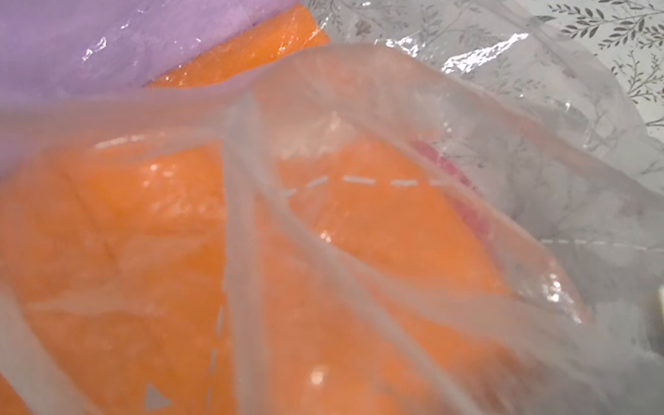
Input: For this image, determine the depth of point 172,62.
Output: 0.281 meters
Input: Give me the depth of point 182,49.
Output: 0.283 meters
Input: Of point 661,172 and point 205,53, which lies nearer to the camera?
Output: point 205,53
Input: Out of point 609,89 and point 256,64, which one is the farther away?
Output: point 609,89
